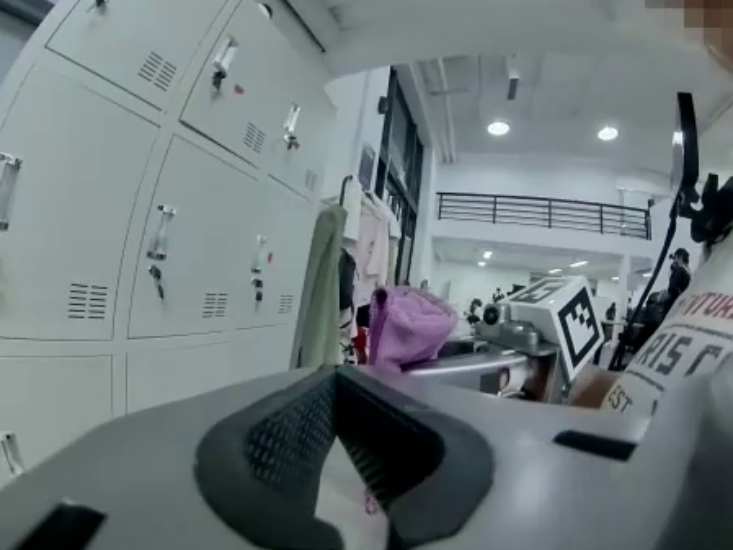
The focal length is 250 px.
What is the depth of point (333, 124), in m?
0.998
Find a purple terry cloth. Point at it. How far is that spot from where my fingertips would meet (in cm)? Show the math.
Where the fingertips would meet: pixel (352, 359), depth ≈ 11.0 cm
Purple terry cloth: pixel (410, 325), depth ≈ 14.9 cm
Ahead = object depth - fingertip depth = 14.9 - 11.0 = 3.9 cm
Right of the fingertips ≈ 4.0 cm
Down from the fingertips ≈ -0.2 cm
Distance = √(ahead² + right² + down²) = √(3.9² + 4.0² + (-0.2)²) = 5.6 cm
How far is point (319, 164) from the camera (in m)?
0.934
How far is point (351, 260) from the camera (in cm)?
157.1
